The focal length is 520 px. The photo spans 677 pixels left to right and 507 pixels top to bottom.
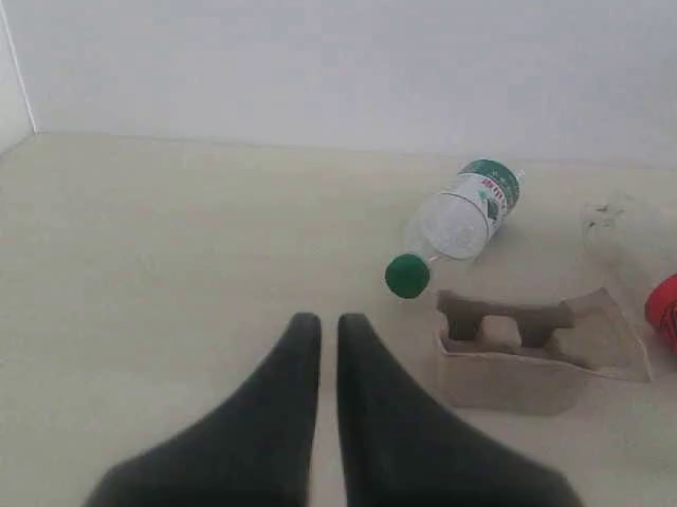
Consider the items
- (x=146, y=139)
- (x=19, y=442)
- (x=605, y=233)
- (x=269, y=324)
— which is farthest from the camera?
(x=146, y=139)

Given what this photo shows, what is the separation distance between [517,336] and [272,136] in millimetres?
460

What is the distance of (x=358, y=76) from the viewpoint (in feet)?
2.12

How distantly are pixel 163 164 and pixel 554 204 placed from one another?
465mm

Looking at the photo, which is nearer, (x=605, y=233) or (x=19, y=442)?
(x=19, y=442)

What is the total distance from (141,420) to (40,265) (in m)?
0.22

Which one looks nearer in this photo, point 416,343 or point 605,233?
point 416,343

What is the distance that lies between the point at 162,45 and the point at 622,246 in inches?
22.19

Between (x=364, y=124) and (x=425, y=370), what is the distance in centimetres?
39.2

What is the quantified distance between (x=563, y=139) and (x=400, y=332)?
1.330 feet

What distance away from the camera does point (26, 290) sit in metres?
0.44

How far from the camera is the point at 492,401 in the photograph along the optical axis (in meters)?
0.34

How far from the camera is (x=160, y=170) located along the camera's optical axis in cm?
63.8

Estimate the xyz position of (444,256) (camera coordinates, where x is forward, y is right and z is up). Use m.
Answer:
(0.481, 0.100, -0.024)

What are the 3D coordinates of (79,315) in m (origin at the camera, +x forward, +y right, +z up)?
(0.414, -0.202, -0.067)

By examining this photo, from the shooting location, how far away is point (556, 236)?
1.701 feet

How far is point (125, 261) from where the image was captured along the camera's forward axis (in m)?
0.48

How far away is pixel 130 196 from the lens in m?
0.58

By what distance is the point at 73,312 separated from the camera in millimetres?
417

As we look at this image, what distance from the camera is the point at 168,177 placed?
2.039ft

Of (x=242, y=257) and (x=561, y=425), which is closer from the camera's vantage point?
(x=561, y=425)

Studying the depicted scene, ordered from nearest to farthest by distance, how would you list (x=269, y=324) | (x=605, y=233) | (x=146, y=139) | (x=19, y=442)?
1. (x=19, y=442)
2. (x=269, y=324)
3. (x=605, y=233)
4. (x=146, y=139)

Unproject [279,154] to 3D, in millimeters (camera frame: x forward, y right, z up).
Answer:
(681, -74, 99)
